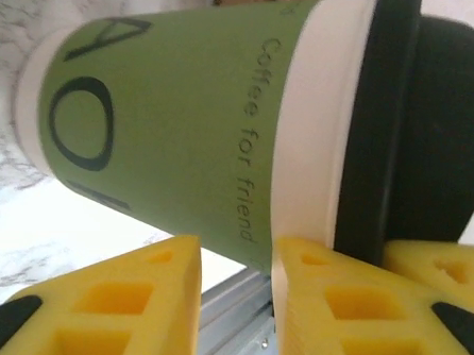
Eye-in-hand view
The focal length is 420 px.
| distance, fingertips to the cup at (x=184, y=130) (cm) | 3 |
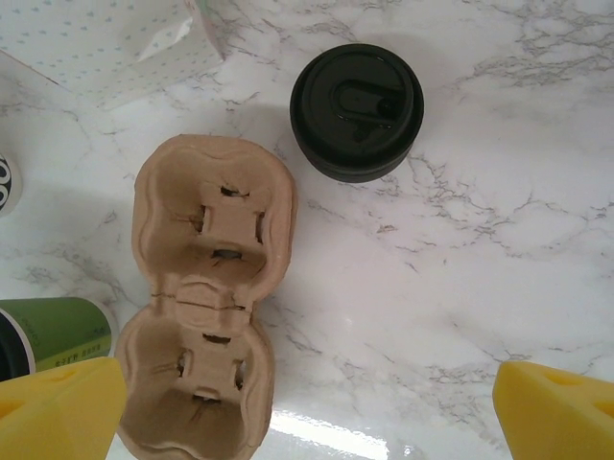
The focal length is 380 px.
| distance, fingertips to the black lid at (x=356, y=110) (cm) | 19 |
